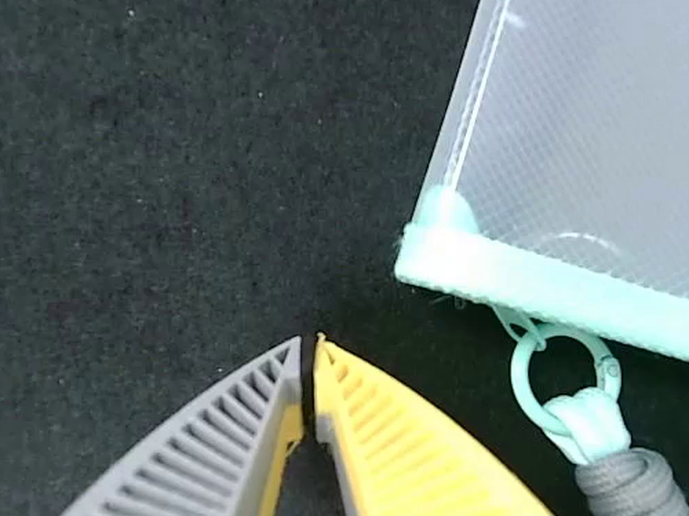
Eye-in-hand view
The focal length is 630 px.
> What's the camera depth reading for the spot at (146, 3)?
138 millimetres
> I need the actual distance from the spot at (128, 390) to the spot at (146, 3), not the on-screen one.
84 millimetres
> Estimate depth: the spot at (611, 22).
135 millimetres
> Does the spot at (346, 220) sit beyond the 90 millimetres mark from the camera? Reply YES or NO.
YES
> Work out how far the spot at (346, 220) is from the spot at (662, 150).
68 millimetres
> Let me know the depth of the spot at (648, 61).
135 millimetres
